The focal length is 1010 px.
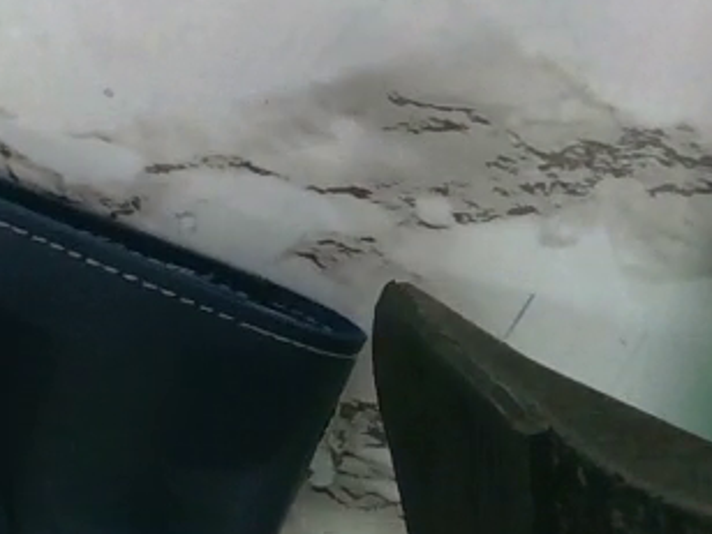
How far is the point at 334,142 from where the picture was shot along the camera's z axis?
16.2cm

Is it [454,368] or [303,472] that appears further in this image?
[303,472]

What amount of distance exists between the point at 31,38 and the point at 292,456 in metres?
0.079

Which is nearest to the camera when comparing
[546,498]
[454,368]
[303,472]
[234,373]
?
[546,498]

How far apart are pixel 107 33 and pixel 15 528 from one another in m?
0.080

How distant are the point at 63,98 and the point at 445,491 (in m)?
0.087

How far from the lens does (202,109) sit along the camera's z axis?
0.160 metres

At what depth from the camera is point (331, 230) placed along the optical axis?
0.166 m

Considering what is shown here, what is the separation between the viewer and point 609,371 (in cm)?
17.3

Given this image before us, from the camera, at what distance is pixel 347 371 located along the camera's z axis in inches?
6.20

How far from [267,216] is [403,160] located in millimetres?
24

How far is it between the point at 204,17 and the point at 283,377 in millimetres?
58

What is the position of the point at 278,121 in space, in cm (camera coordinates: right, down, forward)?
(-1.3, -2.3, 16.1)

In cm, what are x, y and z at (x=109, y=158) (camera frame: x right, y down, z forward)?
(-4.1, -1.8, 16.1)

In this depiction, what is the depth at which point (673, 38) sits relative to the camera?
0.526 ft

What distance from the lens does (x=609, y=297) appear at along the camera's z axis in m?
0.170

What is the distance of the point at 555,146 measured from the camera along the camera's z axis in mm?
164

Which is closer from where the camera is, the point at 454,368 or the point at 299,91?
the point at 454,368

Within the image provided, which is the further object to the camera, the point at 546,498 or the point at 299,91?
the point at 299,91

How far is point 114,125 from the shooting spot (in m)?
0.160

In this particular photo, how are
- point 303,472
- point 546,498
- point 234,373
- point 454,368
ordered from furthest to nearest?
point 303,472
point 234,373
point 454,368
point 546,498

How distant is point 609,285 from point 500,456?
76 mm

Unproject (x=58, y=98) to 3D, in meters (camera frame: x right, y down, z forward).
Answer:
(-0.049, -0.028, 0.158)
